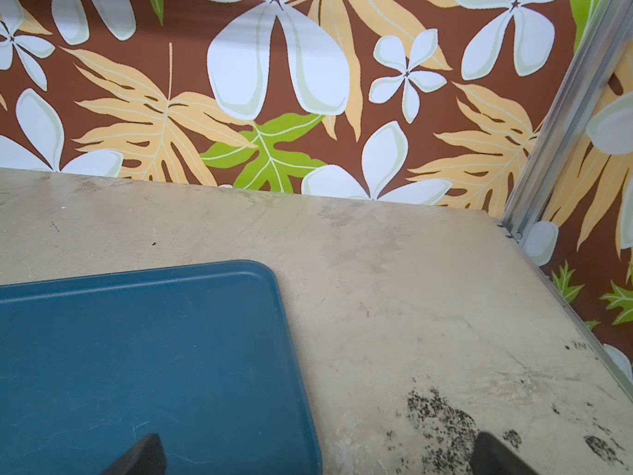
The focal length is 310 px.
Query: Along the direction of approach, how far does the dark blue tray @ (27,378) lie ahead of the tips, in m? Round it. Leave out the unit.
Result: 0.10
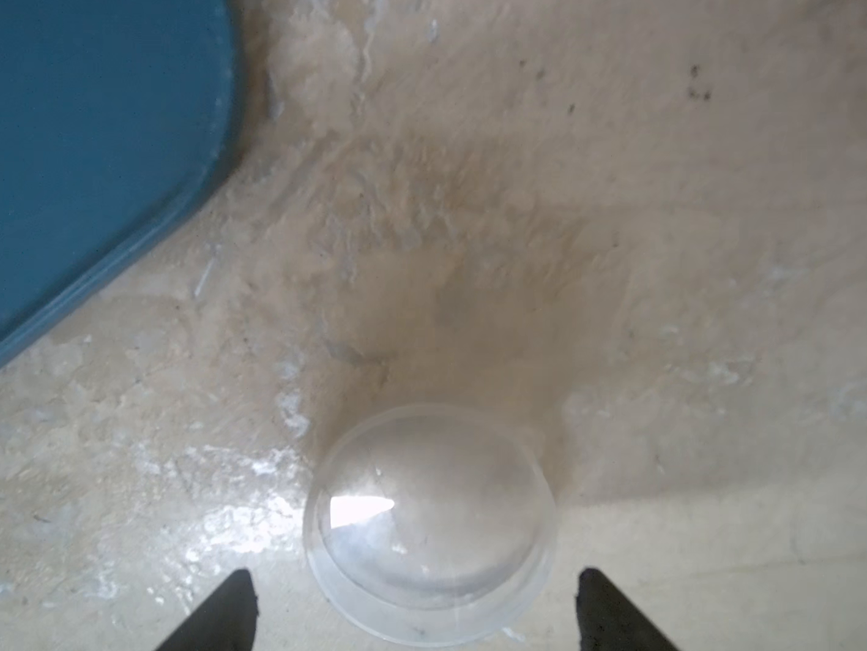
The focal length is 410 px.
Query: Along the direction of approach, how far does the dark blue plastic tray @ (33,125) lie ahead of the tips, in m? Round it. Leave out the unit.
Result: 0.04
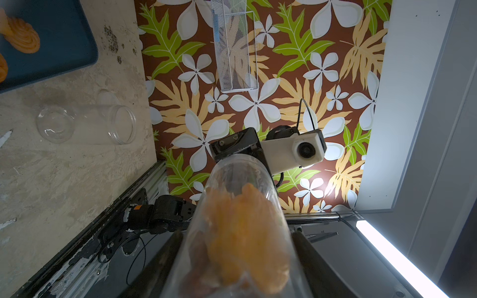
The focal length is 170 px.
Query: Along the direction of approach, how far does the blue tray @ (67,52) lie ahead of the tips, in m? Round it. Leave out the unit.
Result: 0.28
